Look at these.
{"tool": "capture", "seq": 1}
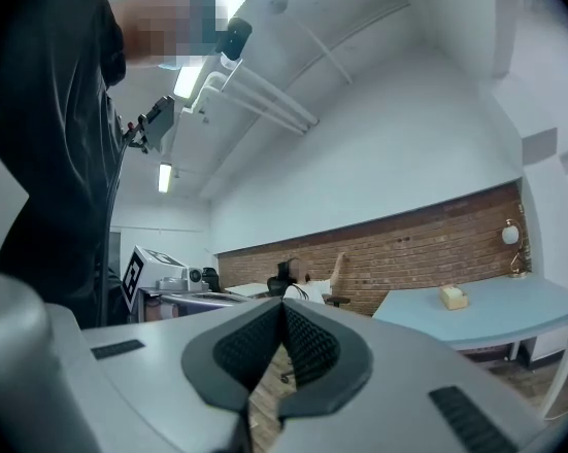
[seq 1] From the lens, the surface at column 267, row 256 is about 2.53m away.
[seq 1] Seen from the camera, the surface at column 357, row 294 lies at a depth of 1.42m.
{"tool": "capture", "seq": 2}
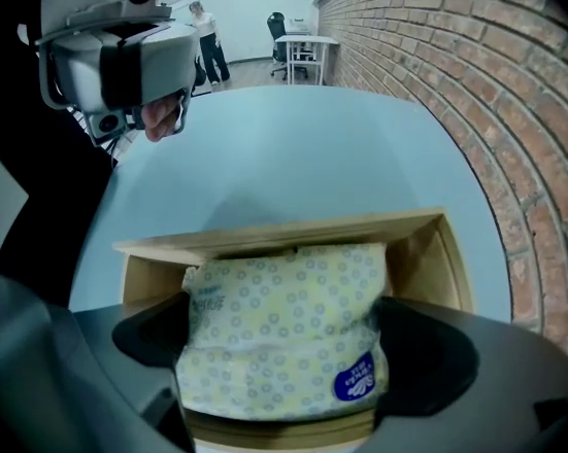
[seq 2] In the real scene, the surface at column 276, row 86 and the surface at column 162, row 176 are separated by 0.34m, point to point.
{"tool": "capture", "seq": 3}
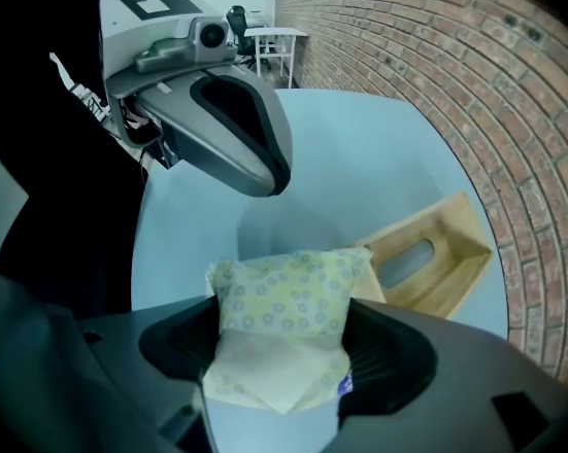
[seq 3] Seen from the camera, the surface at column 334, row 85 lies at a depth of 0.84m.
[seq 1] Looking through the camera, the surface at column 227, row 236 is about 3.44m away.
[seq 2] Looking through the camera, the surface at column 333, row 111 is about 0.25m away.
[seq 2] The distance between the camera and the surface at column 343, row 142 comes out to 0.21m.
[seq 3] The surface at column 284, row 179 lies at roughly 0.10m from the camera.
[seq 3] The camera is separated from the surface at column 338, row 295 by 0.07m.
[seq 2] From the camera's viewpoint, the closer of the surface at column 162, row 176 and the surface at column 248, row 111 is the surface at column 162, row 176.
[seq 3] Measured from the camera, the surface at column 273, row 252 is 0.20m away.
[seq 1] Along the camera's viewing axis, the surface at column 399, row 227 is 1.17m out.
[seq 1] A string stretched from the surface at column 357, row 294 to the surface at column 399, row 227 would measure 0.78m.
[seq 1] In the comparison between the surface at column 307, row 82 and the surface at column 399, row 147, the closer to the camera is the surface at column 399, row 147.
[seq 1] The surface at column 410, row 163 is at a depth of 0.99m.
